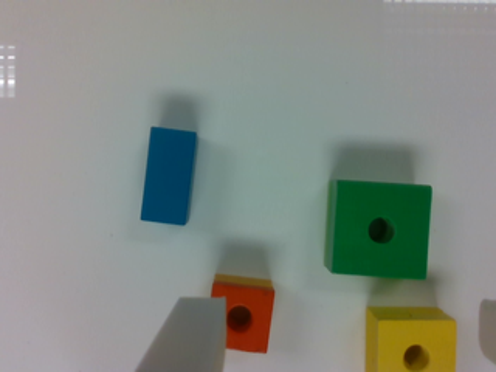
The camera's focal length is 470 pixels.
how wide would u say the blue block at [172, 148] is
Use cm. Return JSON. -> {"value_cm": 2.9}
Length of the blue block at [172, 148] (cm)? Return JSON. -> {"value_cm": 5.8}
